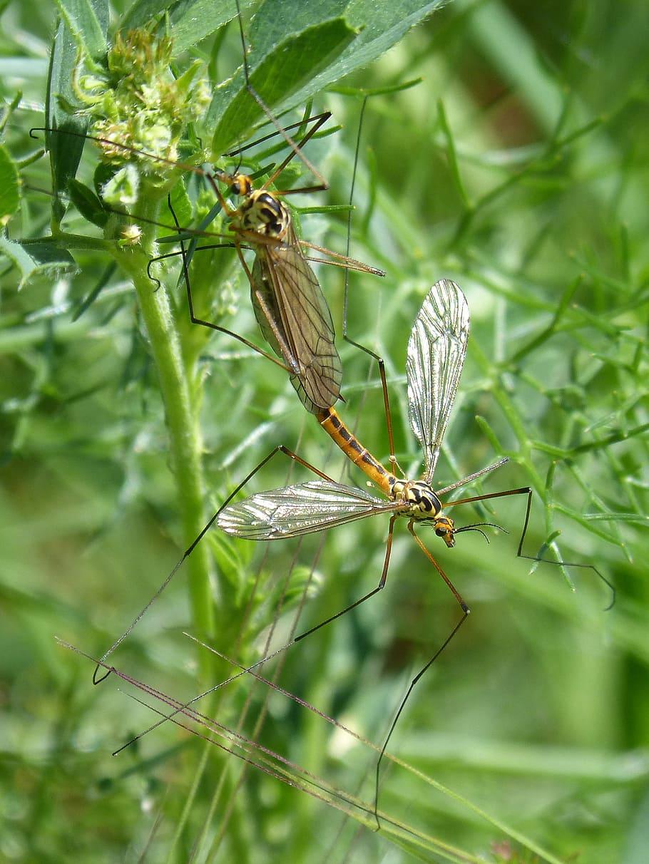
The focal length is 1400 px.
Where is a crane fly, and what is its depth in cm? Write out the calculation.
Position in the image: (404, 495)
Edge pixels: (257, 664), (464, 296)
Size in the image = sqrt((464 - 257)^2 + (664 - 296)^2) = 422 px
True size: about 3.1 cm
Distance = focal length * true size / size in the image = 1400 * 3.1 / 422 = 10.3 cm
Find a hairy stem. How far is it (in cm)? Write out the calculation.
Position in the image: (175, 423)
Edge pixels: (144, 198), (207, 679)
Size in the image = sqrt((207 - 144)^2 + (679 - 198)^2) = 485 px
True size: about 3.1 cm
Distance = focal length * true size / size in the image = 1400 * 3.1 / 485 = 8.9 cm
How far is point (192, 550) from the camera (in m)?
0.091
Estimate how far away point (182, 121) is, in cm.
7.9
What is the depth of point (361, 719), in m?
0.123
